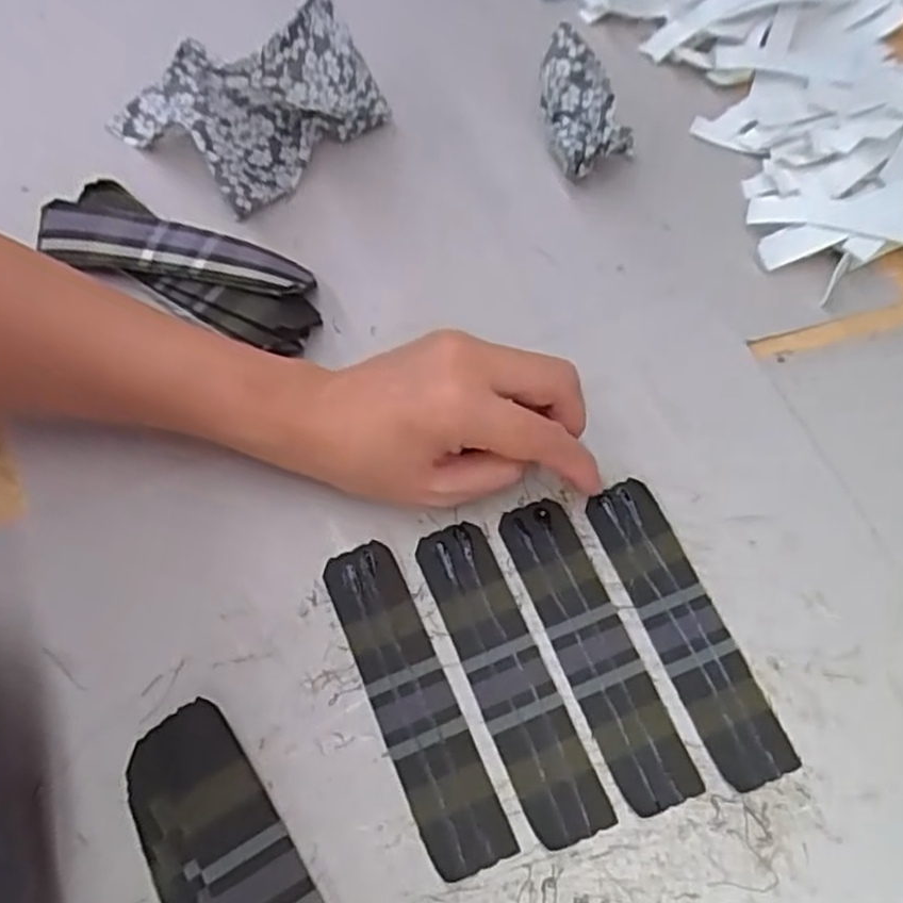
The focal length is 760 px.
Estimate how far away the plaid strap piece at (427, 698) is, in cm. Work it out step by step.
Edges: (347, 552), (481, 870)
True span ≈ 13.9 cm
Apparent span = √((481 - 347)² + (870 - 552)²) = 345 px
Depth = focal length · true span / apparent span = 760 · 13.9 / 345 = 30.6 cm
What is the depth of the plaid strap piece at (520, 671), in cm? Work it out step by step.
Edges: (437, 532), (583, 839)
True span ≈ 14.0 cm
Apparent span = √((583 - 437)² + (839 - 532)²) = 340 px
Depth = focal length · true span / apparent span = 760 · 14.0 / 340 = 31.3 cm
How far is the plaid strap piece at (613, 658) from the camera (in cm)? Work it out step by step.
Edges: (522, 507), (671, 807)
True span ≈ 14.1 cm
Apparent span = √((671 - 522)² + (807 - 507)²) = 335 px
Depth = focal length · true span / apparent span = 760 · 14.1 / 335 = 32.0 cm
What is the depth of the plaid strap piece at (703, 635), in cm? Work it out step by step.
Edges: (607, 489), (769, 782)
True span ≈ 14.2 cm
Apparent span = √((769 - 607)² + (782 - 489)²) = 335 px
Depth = focal length · true span / apparent span = 760 · 14.2 / 335 = 32.2 cm
